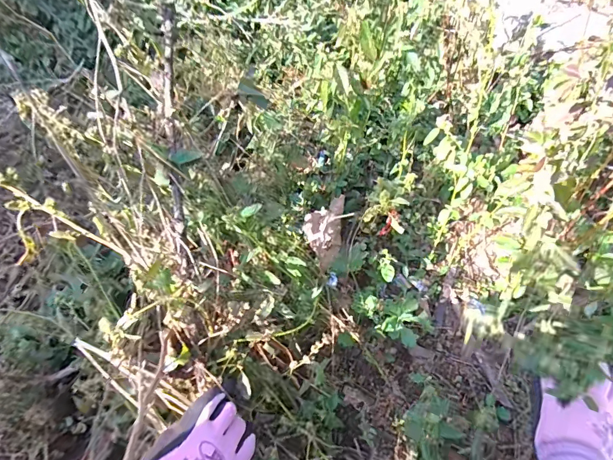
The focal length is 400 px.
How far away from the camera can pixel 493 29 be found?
757 millimetres

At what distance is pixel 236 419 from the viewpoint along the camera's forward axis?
397 mm

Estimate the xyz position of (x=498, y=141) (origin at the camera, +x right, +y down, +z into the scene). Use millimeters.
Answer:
(367, -168, 731)

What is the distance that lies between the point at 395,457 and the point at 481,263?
1.083 feet

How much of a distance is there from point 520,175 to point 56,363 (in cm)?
80.7

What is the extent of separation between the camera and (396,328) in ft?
1.731

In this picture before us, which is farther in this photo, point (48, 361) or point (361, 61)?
point (361, 61)

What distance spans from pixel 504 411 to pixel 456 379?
0.070 meters

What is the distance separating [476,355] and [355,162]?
0.365 metres

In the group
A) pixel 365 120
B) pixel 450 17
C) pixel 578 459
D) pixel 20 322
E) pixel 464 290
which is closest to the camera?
pixel 578 459

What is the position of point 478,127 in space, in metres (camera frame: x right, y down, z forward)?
(0.332, -0.196, 0.742)

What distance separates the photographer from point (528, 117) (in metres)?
0.713

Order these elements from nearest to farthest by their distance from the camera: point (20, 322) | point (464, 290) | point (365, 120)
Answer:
point (20, 322), point (464, 290), point (365, 120)

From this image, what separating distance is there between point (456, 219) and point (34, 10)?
36.75 inches

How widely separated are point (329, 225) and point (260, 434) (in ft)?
1.028

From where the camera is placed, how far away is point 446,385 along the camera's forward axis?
21.77 inches

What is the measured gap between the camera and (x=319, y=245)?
2.059ft

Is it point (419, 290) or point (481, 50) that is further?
point (481, 50)

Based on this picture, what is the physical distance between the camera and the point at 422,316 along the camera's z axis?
0.552 m

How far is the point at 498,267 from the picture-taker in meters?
0.642

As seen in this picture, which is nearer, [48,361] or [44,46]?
[48,361]

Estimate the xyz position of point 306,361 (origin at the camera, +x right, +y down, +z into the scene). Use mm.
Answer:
(1, 148, 447)

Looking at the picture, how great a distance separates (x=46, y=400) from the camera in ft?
1.767
